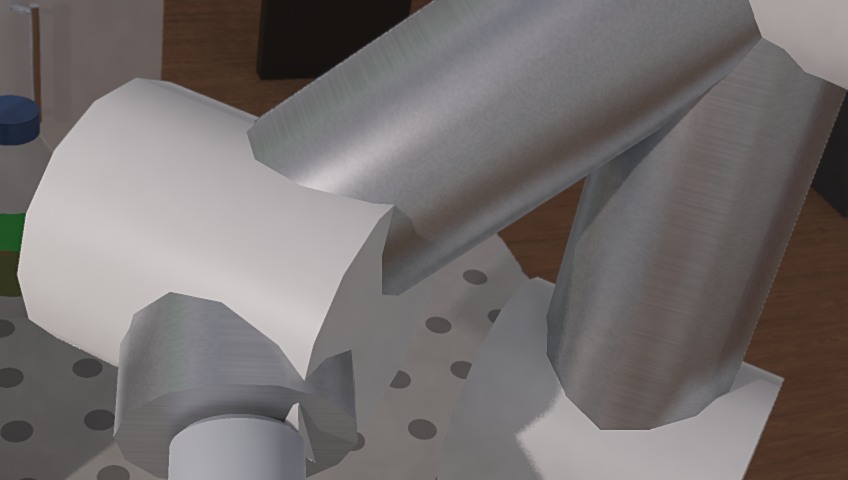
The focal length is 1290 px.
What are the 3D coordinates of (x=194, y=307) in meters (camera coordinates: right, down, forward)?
(-0.074, 0.022, 0.415)

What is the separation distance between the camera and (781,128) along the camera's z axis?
0.438 meters

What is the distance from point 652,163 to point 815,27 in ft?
0.253

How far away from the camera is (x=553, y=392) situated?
1.680 feet

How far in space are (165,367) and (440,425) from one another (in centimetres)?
31.2

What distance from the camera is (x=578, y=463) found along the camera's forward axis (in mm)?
505

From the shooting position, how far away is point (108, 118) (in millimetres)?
444

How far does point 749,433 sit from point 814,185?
2.246 metres

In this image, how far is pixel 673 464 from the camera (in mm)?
496

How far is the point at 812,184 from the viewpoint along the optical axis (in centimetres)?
263.7

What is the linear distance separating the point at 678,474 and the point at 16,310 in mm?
396

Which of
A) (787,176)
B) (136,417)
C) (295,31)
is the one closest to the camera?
(136,417)

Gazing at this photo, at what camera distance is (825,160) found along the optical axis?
8.509 ft

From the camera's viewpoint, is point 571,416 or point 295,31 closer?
point 571,416

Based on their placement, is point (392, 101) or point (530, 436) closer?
point (392, 101)

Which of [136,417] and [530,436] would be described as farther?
[530,436]

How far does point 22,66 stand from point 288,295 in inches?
49.97

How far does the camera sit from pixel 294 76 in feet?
8.809

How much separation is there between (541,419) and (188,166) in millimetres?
177

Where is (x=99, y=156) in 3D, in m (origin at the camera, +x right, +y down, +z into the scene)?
(-0.110, -0.028, 0.436)

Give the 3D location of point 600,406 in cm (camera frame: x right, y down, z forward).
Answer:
(6.9, 6.5, 50.1)

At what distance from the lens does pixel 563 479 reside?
510 millimetres

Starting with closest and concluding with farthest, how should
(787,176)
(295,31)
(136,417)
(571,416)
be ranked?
(136,417), (787,176), (571,416), (295,31)
